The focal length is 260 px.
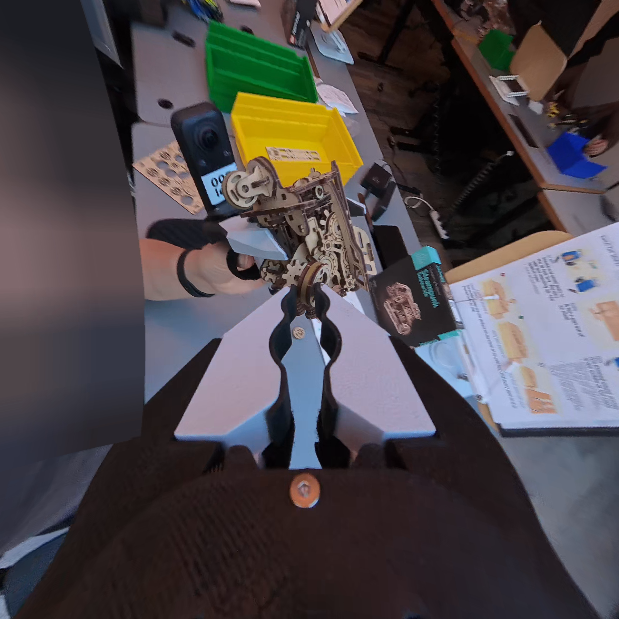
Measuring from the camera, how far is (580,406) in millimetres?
415

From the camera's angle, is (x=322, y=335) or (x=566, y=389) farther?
(x=566, y=389)

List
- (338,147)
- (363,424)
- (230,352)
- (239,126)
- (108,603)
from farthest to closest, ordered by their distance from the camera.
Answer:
(338,147) > (239,126) > (230,352) > (363,424) > (108,603)

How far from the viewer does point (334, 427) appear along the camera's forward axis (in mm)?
73

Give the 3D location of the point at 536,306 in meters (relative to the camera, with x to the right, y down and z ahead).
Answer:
(0.402, -0.005, 0.461)

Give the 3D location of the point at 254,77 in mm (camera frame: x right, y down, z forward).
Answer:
(-174, -733, 821)

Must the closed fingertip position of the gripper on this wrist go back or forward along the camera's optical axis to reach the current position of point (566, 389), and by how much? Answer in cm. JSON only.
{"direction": "forward", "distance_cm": 27.5}

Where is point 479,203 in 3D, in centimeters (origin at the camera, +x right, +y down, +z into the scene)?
(164.2, -102.5, 251.3)

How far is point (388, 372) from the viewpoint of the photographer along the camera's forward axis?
8.1 cm

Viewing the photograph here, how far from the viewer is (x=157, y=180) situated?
0.58 metres

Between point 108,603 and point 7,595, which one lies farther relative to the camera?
point 7,595

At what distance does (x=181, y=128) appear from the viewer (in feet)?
0.72

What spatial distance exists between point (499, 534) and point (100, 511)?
2.93 inches

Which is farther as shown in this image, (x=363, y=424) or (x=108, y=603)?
(x=363, y=424)

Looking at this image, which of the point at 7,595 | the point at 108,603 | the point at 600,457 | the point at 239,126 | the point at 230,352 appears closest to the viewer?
the point at 108,603

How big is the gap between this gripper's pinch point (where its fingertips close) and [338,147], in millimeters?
757

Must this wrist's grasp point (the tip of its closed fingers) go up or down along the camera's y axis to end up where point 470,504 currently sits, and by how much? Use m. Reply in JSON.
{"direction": "down", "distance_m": 0.051}

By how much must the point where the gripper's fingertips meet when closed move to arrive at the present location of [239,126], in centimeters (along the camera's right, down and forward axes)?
(-17.5, -44.7, 49.9)

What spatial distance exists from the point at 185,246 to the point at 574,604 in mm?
597

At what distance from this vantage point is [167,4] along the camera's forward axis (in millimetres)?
744

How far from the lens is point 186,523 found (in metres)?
0.05

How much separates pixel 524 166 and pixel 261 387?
2052mm

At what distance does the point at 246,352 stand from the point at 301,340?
483 mm

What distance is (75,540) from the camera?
47mm

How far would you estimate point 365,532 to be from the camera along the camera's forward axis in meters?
0.04

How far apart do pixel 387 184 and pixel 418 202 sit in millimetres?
1564

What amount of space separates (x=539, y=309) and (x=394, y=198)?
1.800ft
